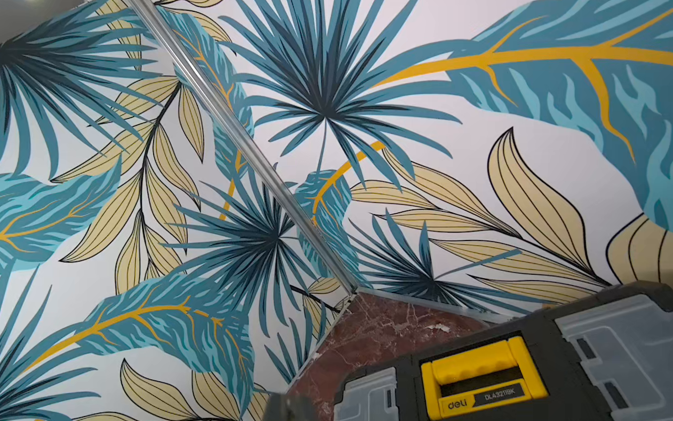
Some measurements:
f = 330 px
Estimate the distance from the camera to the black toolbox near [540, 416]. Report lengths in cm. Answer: 34.4
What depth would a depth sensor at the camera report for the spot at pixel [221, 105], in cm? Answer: 80.1
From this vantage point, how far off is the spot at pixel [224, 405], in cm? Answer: 79.2
